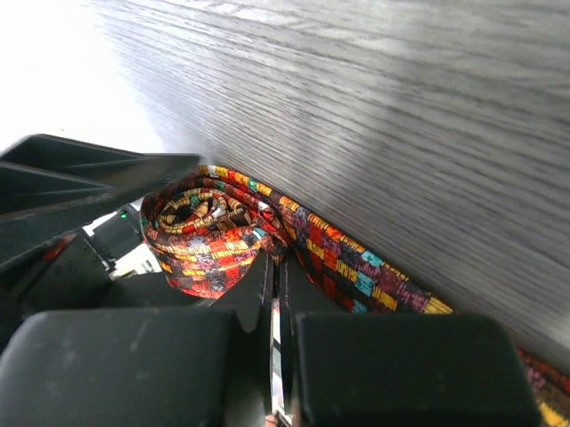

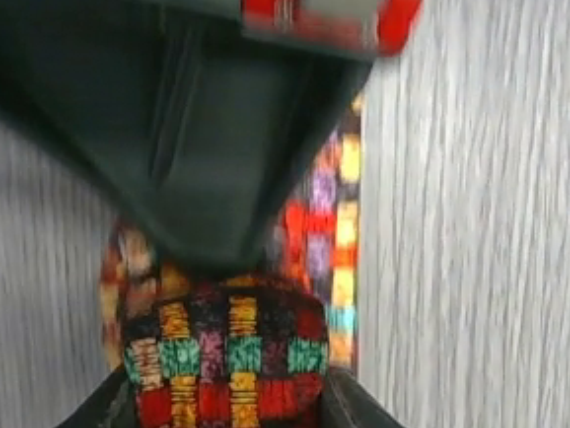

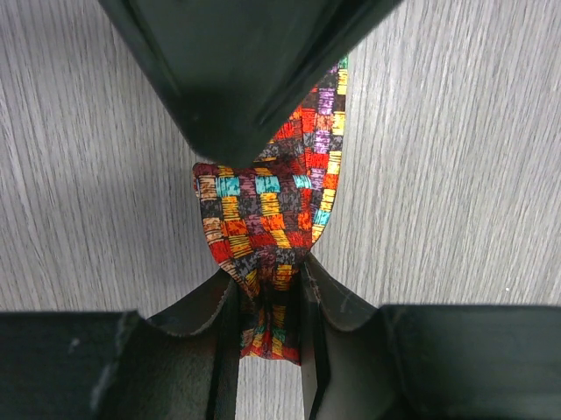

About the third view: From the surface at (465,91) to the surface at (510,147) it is 3.5 cm.
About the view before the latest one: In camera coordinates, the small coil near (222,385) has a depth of 13.1 cm.
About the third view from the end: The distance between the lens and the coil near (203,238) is 13.6 cm.
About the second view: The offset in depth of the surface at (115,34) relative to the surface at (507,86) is -6.3 cm.
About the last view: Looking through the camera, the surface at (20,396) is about 2.9 cm away.
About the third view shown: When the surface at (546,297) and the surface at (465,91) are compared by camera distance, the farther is the surface at (546,297).
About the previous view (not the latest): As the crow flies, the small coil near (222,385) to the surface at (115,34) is 6.0 cm.
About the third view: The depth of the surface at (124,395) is 3.3 cm.
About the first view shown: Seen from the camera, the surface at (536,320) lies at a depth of 7.7 cm.
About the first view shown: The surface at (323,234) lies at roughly 11.8 cm from the camera.
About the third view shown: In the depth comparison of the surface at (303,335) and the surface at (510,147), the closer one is the surface at (303,335).
